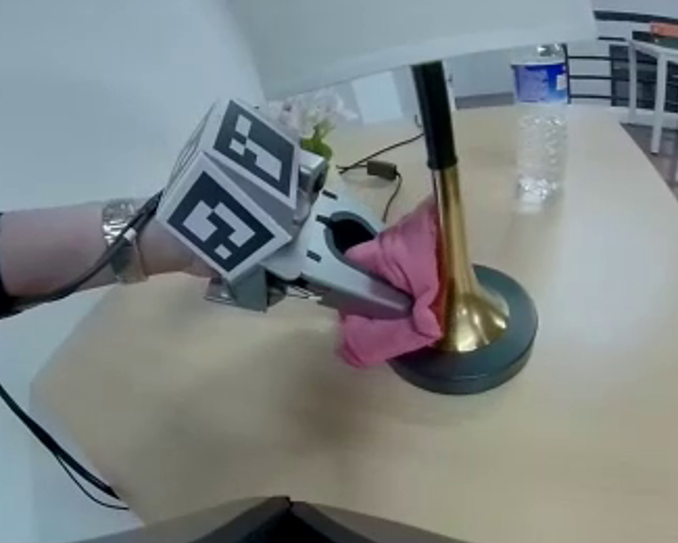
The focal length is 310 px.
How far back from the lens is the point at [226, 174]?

152 mm.

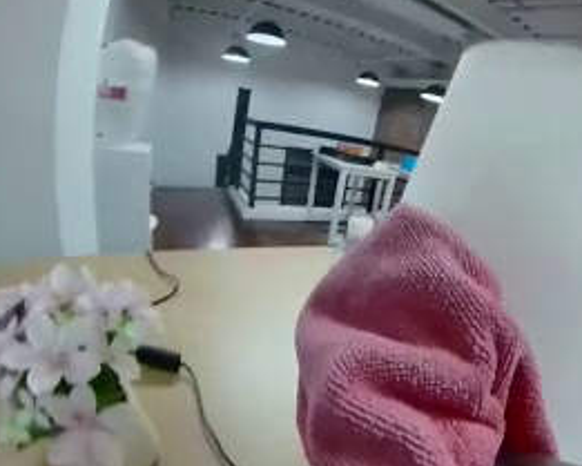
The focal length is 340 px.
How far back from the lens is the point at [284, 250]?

914 mm.

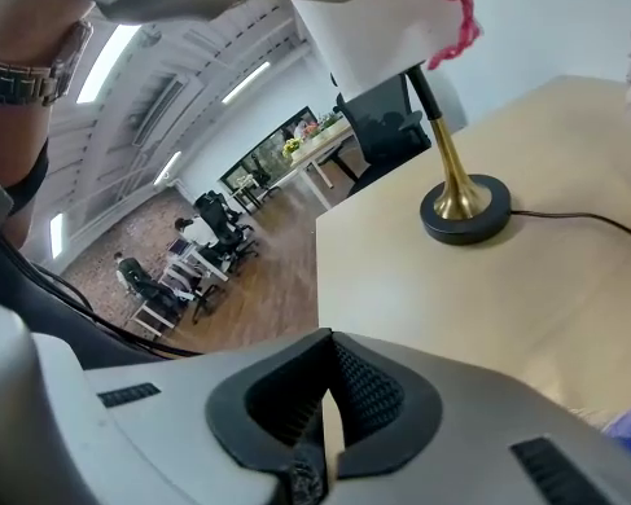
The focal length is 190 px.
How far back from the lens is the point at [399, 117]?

936 mm.

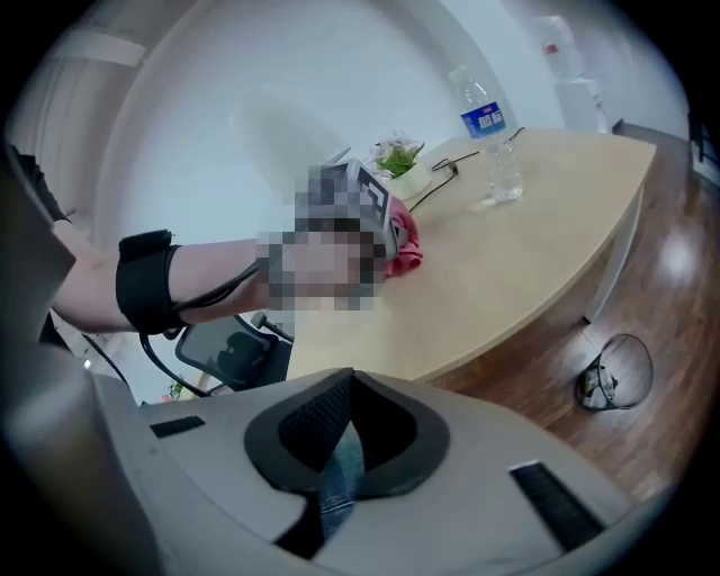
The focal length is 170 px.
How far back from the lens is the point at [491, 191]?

264 mm.

